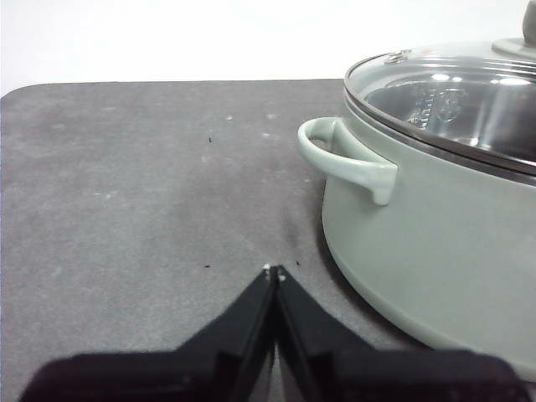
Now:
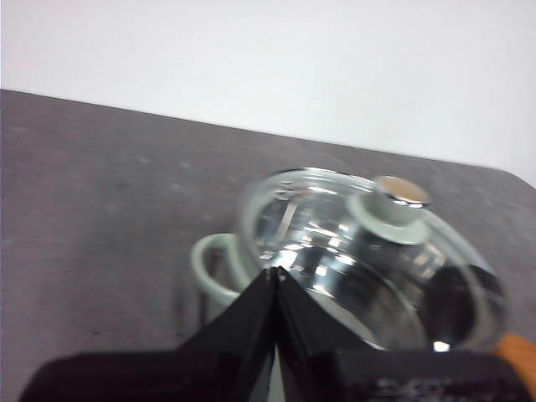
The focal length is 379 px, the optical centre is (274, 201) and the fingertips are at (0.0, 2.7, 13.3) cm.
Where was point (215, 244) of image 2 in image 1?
[319, 130]
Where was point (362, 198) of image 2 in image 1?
[514, 37]
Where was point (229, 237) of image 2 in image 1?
[337, 120]
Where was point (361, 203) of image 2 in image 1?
[515, 41]
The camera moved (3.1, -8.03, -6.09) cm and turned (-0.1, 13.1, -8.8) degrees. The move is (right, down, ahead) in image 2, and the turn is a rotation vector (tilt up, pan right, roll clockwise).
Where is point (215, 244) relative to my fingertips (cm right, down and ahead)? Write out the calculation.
Match in image 1: (319, 130)
Lens distortion: small
Corrected for the turn = (319, 130) rotated by (0.1, -13.1, 8.8) degrees = (243, 131)
Parallax in y = 131 - 244 = -113 px
Pixels from centre = 131 - 201 = -70 px
Depth = (focal length * move down - pixels from centre * move ahead) / parallax = (379 * (-8.03) - (-70) * (-6.09)) / (-113) = (-3043.37 - 426.3) / (-113) = -3469.67 / (-113) = 30.7 cm
Right of the camera = (x - centre x) * depth / focal length = (215 - 274) * 30.7 / 379 = -4.8 cm
Down from the camera = (y - centre y) * depth / focal length = (244 - 201) * 30.7 / 379 = 3.5 cm
From the fingertips = (right, down, depth) - fingertips = (-4.8, 3.5, 30.7) - (0.0, 2.7, 13.3) = (-4.8, 0.8, 17.4) cm
Between the fingers? no
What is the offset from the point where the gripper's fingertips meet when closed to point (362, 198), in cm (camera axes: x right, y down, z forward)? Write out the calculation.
Match in image 1: (514, 37)
Lens distortion: small
Corrected for the turn = (514, 37) rotated by (0.1, -13.1, 8.8) degrees = (426, 83)
Parallax in y = 83 - 198 = -115 px
Pixels from centre = 83 - 201 = -118 px
Depth = (focal length * move down - pixels from centre * move ahead) / parallax = (379 * (-8.03) - (-118) * (-6.09)) / (-115) = (-3043.37 - 718.62) / (-115) = -3761.99 / (-115) = 32.7 cm
Right of the camera = (x - centre x) * depth / focal length = (362 - 274) * 32.7 / 379 = 7.6 cm
Down from the camera = (y - centre y) * depth / focal length = (198 - 201) * 32.7 / 379 = -0.3 cm
From the fingertips = (right, down, depth) - fingertips = (7.6, -0.3, 32.7) - (0.0, 2.7, 13.3) = (7.6, -3.0, 19.4) cm
Between the fingers? no
